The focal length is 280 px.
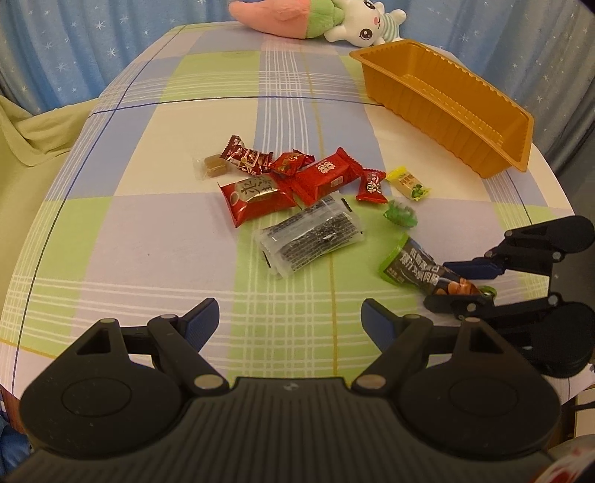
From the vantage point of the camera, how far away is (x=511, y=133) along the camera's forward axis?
33.4 cm

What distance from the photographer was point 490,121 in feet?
1.177

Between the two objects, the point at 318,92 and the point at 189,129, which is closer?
the point at 189,129

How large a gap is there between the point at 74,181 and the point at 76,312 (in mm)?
169

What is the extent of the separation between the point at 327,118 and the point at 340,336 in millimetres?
262

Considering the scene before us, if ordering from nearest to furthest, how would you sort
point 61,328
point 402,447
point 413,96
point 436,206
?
point 402,447 < point 61,328 < point 436,206 < point 413,96

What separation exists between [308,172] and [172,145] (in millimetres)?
165

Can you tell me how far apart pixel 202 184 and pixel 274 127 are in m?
0.115

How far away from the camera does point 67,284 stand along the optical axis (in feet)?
0.646

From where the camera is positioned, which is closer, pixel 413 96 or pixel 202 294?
pixel 202 294

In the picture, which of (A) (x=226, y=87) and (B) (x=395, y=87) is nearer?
(B) (x=395, y=87)

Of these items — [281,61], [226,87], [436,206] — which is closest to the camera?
[436,206]

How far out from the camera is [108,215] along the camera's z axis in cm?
23.8

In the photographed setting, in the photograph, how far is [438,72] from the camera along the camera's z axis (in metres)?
0.381

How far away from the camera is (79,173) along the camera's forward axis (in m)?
0.266

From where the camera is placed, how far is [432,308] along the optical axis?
20.0 cm

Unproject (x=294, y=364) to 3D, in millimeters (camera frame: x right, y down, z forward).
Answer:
(3, 92, 184)

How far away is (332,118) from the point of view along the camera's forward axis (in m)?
0.331

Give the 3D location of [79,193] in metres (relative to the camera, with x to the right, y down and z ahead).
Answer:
(-0.243, -0.049, 0.250)

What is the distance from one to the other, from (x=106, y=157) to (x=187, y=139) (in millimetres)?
110

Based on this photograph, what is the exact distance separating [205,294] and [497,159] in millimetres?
342

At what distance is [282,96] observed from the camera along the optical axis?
0.351 meters

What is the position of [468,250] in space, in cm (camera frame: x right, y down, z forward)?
(18.1, 1.5, 24.1)
